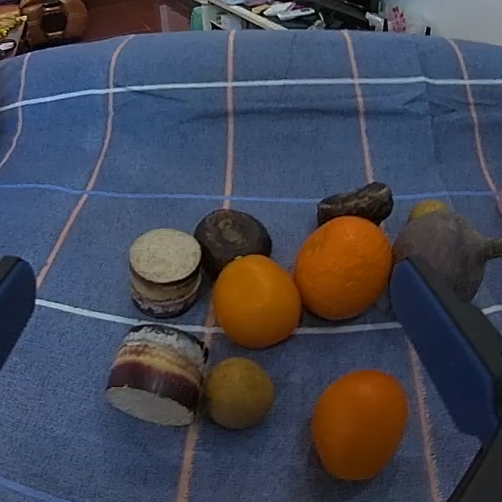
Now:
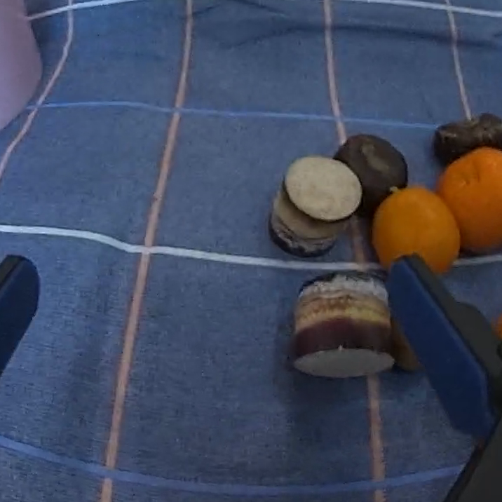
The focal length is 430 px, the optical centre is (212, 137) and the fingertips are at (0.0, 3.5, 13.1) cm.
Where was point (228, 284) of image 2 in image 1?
[82, 334]
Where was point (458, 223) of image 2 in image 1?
[299, 290]
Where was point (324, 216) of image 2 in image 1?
[156, 279]
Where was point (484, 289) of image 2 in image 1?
[339, 358]
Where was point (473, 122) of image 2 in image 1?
[353, 192]
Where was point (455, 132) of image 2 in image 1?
[330, 204]
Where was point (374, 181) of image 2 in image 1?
[224, 252]
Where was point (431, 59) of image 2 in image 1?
[335, 135]
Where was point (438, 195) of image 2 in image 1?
[291, 264]
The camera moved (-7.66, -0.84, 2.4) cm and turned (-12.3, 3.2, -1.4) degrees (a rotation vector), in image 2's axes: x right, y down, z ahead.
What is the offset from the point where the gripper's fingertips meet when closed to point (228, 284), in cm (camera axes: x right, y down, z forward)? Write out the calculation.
In image 1: (82, 334)
Lens distortion: too large to triangulate
Depth ≈ 16.2 cm
Right of the camera ≈ 0.6 cm
Down from the camera ≈ 5.8 cm
From the fingertips = (right, down, depth) − fingertips = (0.6, 5.8, 16.2) − (0.0, 3.5, 13.1) = (0.6, 2.3, 3.1) cm
Would the fingertips close on that exact spot? no
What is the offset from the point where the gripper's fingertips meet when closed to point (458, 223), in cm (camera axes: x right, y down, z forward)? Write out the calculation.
In image 1: (299, 290)
Lens distortion: too large to triangulate
Depth ≈ 15.7 cm
Right of the camera ≈ 10.4 cm
Down from the camera ≈ 3.6 cm
From the fingertips = (right, down, depth) − fingertips = (10.4, 3.6, 15.7) − (0.0, 3.5, 13.1) = (10.4, 0.1, 2.6) cm
Would the fingertips close on that exact spot? no
